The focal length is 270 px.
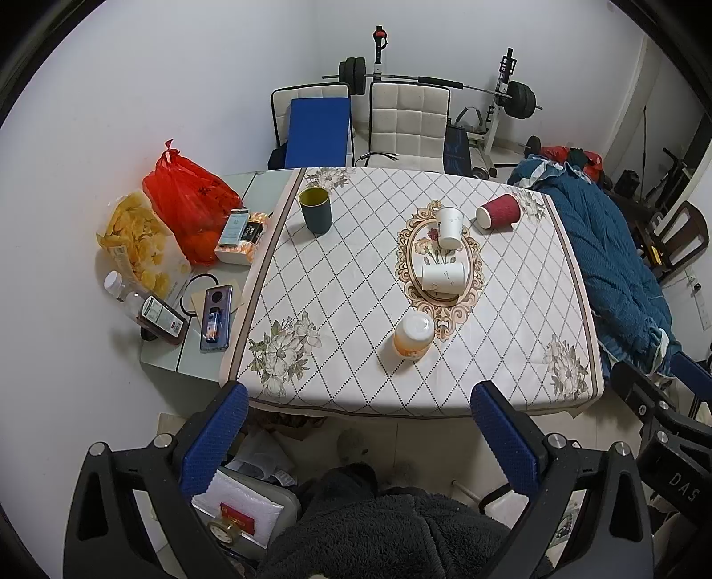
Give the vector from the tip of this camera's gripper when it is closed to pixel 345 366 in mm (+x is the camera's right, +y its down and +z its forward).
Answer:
(-25, 88, 385)

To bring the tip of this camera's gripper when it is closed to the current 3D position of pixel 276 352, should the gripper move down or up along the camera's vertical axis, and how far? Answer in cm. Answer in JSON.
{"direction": "down", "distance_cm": 6.6}

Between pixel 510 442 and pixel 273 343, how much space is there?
522 millimetres

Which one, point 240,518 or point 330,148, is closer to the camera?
point 240,518

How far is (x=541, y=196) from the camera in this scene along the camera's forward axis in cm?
74.6

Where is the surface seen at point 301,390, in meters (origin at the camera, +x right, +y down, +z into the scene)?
(-0.106, 0.167, 0.493)

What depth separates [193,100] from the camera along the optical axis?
55.2 cm

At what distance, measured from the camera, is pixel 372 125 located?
1195 millimetres

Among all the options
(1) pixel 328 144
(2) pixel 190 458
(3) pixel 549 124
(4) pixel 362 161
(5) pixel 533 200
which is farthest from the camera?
(3) pixel 549 124

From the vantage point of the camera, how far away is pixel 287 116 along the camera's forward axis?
113.6 centimetres

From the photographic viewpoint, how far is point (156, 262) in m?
0.497

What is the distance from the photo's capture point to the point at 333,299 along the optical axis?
0.584m

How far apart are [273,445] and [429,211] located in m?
1.079

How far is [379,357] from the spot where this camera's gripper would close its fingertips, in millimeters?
399

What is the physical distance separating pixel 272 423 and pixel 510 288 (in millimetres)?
1084

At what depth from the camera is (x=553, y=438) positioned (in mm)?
63

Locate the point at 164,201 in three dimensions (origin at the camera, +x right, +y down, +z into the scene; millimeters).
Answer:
(-468, -243, 506)

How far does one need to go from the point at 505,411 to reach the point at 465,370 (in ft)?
1.502

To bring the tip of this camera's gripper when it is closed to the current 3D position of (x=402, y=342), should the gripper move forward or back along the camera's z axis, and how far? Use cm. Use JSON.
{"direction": "forward", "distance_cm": 33.4}

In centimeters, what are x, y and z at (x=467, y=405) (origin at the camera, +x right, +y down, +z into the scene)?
(21.0, 19.9, 46.9)

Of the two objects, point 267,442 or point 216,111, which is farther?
point 267,442

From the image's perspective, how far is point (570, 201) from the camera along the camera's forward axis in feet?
4.185

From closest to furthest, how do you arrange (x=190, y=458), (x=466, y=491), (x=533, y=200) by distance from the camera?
(x=190, y=458)
(x=533, y=200)
(x=466, y=491)

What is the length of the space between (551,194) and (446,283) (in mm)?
1490

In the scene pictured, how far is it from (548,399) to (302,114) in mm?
1441

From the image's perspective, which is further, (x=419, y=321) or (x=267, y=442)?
(x=267, y=442)

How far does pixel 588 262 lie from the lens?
1033 mm
